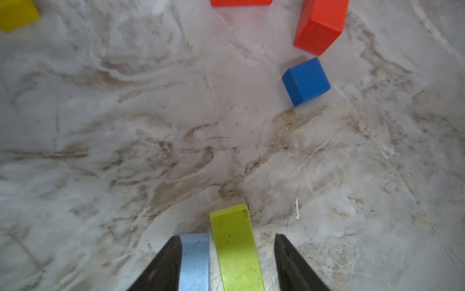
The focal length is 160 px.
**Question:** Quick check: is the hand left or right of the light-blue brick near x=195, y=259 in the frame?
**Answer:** right

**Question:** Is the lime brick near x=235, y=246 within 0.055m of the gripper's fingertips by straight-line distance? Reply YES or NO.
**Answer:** YES

